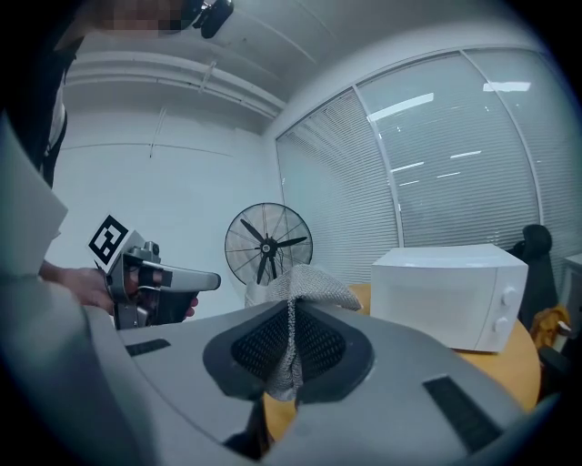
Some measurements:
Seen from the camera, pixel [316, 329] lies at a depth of 76 mm.
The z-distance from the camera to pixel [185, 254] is 1001 mm.
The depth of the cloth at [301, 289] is 103 mm.
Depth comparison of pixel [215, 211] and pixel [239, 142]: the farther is pixel [239, 142].
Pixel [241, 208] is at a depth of 1391 mm.
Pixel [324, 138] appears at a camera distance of 1103 mm.
